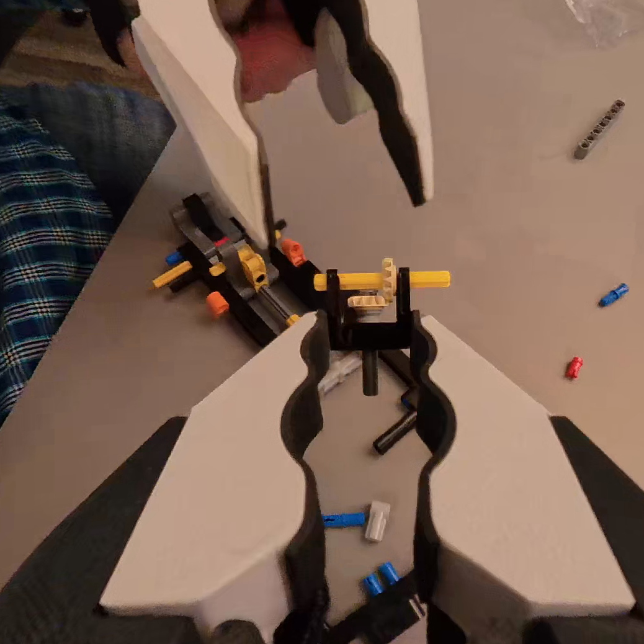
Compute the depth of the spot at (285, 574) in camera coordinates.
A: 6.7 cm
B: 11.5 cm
A

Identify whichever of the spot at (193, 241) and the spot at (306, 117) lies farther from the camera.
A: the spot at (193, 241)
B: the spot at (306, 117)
B

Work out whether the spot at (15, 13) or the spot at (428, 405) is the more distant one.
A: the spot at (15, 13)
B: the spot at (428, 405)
A

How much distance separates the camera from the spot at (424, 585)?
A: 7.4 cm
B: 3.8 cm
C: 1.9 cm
A

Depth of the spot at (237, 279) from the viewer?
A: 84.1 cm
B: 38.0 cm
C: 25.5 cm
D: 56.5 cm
C

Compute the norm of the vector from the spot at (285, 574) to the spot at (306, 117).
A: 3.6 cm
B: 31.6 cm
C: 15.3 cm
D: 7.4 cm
B

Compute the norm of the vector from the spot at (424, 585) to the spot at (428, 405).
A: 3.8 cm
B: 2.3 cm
A

